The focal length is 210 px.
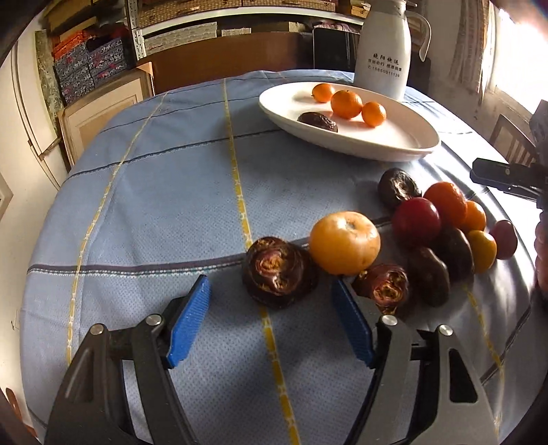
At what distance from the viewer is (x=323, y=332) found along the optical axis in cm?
10.7

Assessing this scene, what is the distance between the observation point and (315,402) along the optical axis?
0.081 m

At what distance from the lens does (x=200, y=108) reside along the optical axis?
0.327 m

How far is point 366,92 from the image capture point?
307 mm

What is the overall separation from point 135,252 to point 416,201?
0.217 metres

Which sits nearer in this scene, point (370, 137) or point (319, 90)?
point (370, 137)

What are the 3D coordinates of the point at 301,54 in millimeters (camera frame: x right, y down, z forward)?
(171, -965, 891)

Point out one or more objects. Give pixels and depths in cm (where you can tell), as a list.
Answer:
- big orange persimmon [344, 243]: 10.6 cm
- white oval plate [411, 151]: 15.9 cm
- tall white jug [382, 51]
- cloth [164, 192]: 18.5 cm
- dark wrinkled fruit [277, 270]: 11.2 cm
- red fruit [416, 223]: 11.9 cm

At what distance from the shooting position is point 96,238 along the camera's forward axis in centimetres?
15.0

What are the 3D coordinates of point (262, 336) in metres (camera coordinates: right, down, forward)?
(-0.005, 0.062, 0.107)

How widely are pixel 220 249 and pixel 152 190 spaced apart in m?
0.108

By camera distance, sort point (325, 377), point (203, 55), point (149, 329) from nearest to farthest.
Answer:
1. point (149, 329)
2. point (325, 377)
3. point (203, 55)

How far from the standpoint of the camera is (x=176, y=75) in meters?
0.815

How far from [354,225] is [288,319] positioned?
6.5 cm

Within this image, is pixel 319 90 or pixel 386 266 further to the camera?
pixel 319 90

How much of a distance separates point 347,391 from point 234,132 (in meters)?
0.284

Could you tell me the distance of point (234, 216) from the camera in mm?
163

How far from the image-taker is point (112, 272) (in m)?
0.129
